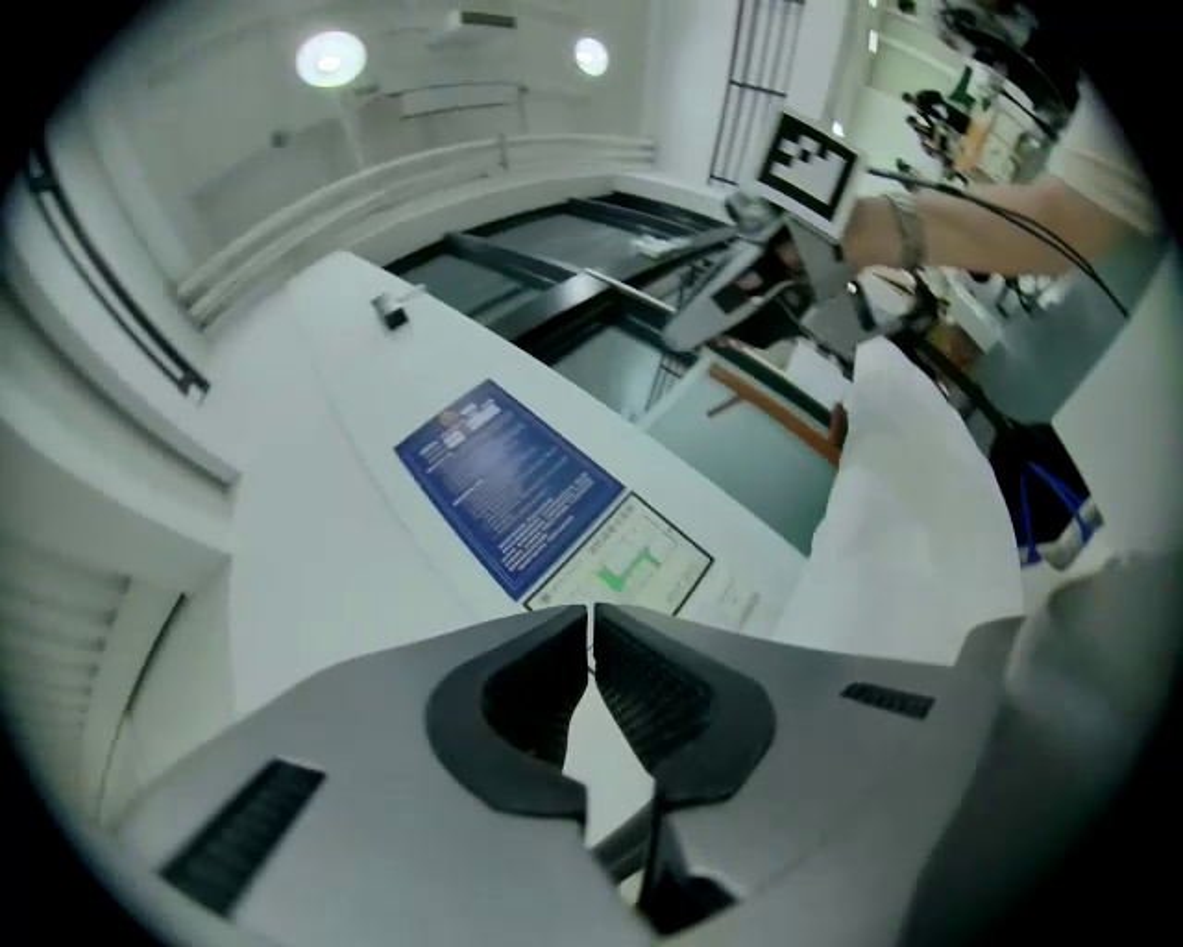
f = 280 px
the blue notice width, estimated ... 290 millimetres
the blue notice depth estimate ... 546 millimetres
